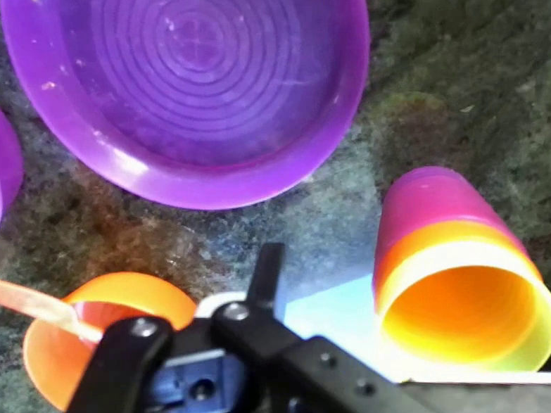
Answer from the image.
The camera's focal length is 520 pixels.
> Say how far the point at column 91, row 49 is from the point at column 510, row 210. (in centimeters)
26.3 cm.
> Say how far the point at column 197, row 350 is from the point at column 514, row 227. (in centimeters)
26.5 cm.
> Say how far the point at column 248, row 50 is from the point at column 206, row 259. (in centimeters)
14.5 cm.
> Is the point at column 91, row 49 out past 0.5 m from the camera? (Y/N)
N.
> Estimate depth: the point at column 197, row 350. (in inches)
4.4 in.
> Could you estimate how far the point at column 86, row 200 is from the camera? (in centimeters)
34.6 cm.
